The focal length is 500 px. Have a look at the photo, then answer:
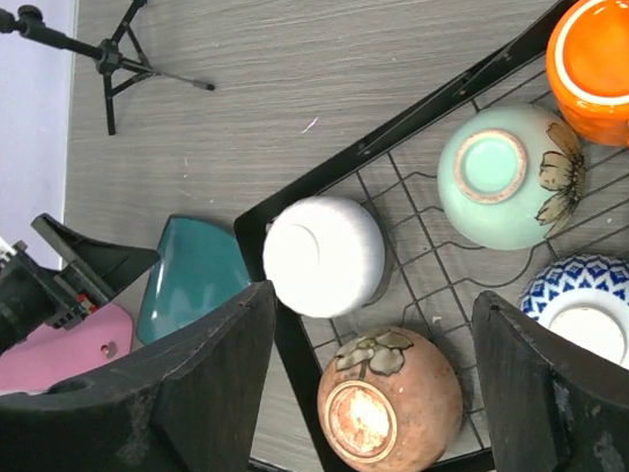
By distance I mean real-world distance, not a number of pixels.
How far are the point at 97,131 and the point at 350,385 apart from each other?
54.5 cm

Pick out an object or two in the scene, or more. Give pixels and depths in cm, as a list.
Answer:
- brown bowl (391,404): 38.1 cm

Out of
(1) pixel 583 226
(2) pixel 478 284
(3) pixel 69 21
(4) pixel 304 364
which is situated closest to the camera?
(1) pixel 583 226

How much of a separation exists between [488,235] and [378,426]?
173mm

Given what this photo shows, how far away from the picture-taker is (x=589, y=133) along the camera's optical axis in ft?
1.105

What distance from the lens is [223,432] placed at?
0.105 meters

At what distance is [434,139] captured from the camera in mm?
444

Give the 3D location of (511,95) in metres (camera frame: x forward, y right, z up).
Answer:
(0.417, 0.172, 0.123)

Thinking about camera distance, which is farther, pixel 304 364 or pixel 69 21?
pixel 69 21

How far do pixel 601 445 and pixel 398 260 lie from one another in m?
0.403

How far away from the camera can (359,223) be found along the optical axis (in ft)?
1.454

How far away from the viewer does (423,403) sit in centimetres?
38.5

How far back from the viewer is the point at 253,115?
1.922 feet

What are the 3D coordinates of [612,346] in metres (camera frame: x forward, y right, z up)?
(0.306, 0.196, -0.073)

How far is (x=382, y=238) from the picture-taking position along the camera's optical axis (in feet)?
1.505

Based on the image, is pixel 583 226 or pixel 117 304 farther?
pixel 117 304

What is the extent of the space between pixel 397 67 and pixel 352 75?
0.168 feet

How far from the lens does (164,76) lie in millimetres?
670
